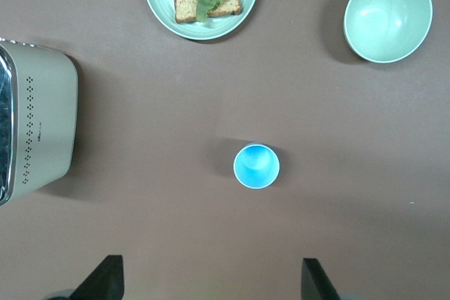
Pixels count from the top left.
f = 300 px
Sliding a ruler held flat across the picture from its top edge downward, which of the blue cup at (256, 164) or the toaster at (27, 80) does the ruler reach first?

the toaster

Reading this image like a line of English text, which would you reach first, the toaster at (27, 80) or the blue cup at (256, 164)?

the toaster

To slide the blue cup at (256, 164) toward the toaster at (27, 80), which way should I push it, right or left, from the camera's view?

left

